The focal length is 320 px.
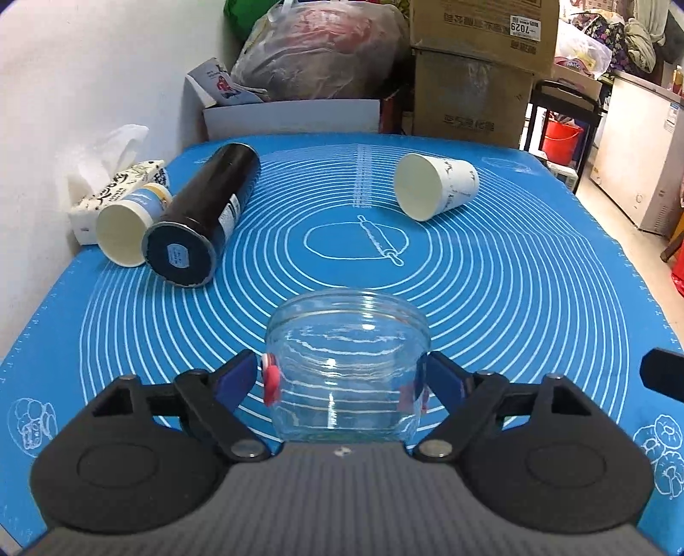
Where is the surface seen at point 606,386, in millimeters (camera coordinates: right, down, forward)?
(197, 81, 169)

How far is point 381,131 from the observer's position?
561 millimetres

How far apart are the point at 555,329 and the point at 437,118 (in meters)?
0.522

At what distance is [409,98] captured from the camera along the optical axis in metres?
0.618

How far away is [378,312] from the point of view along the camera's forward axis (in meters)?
0.131

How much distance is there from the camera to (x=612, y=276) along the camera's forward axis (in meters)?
0.259

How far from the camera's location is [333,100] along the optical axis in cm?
52.0

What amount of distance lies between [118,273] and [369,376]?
0.289m

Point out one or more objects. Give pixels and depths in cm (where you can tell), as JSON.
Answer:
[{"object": "black cylinder bottle", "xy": [205, 218], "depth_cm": 23.4}, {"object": "white paper cup", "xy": [434, 186], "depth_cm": 28.9}, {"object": "small paper cup", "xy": [128, 225], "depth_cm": 25.1}, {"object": "blue mat", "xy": [513, 300], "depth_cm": 23.9}, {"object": "tissue pack", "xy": [116, 193], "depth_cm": 29.0}, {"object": "clear glass cup", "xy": [347, 364]}]

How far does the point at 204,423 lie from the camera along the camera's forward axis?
6.7cm

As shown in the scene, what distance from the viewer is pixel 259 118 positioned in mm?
557

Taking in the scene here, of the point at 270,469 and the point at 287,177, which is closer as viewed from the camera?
the point at 270,469

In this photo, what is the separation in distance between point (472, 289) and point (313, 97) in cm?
49.1

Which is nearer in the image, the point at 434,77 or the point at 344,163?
the point at 344,163

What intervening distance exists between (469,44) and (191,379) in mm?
587

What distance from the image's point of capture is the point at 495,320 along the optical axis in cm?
22.4

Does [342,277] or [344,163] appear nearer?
[342,277]

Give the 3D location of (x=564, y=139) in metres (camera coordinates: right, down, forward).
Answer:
(1.559, -0.984, 1.701)
